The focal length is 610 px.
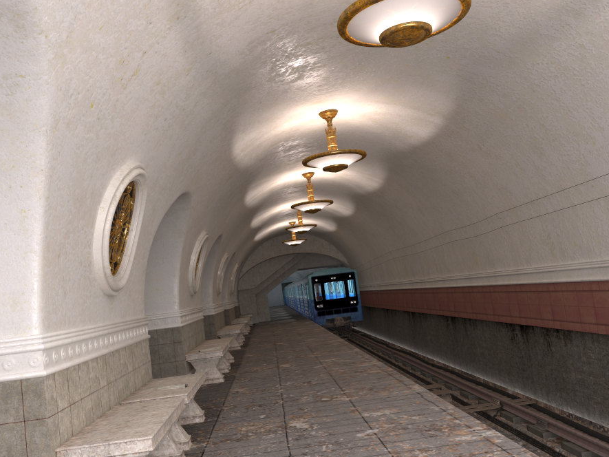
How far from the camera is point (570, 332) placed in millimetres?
8785

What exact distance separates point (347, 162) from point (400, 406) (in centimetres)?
422

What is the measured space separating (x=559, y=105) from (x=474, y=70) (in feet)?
3.47

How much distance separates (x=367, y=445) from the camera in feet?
16.1

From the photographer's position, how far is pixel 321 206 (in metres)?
14.1

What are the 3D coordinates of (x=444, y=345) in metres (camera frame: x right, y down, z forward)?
(3.51, 2.95, 15.36)

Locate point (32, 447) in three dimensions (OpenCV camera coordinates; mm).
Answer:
(-1679, 1349, 3718)

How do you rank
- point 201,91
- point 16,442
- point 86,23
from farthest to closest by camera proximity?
point 201,91, point 16,442, point 86,23

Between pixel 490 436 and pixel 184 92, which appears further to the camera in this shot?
pixel 184 92

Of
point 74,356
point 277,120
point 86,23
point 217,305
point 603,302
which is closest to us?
point 86,23

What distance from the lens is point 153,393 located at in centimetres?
578

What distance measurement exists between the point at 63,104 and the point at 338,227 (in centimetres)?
1972

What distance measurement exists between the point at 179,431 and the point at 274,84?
13.8ft

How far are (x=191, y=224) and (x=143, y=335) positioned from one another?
3259 millimetres

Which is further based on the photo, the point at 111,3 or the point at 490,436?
the point at 490,436

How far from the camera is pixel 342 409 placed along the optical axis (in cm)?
648

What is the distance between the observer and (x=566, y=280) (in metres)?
8.46

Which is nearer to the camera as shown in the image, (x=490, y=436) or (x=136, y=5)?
(x=136, y=5)

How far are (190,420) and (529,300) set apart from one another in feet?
19.3

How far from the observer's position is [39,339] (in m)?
3.78

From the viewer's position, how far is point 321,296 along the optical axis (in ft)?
86.5

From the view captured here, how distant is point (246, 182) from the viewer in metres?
12.2

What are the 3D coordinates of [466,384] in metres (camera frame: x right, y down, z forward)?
(3.05, 2.92, 11.44)
